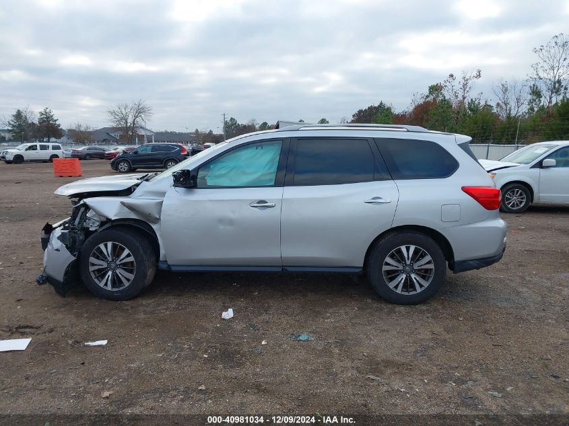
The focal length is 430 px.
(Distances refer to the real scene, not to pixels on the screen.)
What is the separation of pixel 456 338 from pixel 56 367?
11.0ft

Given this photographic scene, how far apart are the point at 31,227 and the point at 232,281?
205 inches

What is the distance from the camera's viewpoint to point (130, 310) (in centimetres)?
435

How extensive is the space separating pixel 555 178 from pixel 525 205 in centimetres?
84

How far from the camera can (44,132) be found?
73.2 m

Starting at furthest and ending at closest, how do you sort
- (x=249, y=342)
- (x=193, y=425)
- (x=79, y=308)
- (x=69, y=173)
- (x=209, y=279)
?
(x=69, y=173) > (x=209, y=279) > (x=79, y=308) > (x=249, y=342) > (x=193, y=425)

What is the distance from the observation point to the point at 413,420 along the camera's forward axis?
8.88ft

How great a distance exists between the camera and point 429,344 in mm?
3676

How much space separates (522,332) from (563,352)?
41 cm

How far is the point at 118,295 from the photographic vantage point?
4.50 m

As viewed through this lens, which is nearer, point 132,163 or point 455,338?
point 455,338

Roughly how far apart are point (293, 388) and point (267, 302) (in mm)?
1557

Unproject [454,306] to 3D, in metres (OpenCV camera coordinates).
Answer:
(1.79, 0.98, 4.49)

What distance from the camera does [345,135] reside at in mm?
4555

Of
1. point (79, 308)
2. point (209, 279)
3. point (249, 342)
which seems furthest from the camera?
point (209, 279)

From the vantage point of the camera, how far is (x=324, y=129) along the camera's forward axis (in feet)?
15.3

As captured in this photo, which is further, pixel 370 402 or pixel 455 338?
pixel 455 338

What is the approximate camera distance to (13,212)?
993cm

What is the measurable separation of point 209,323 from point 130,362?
0.85m

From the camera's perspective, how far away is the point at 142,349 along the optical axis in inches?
142

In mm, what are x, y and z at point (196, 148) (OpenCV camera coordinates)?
(-8522, -6293, 41562)

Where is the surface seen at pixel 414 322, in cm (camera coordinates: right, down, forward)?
(125, 105, 410)

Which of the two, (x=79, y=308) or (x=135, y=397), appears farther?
(x=79, y=308)
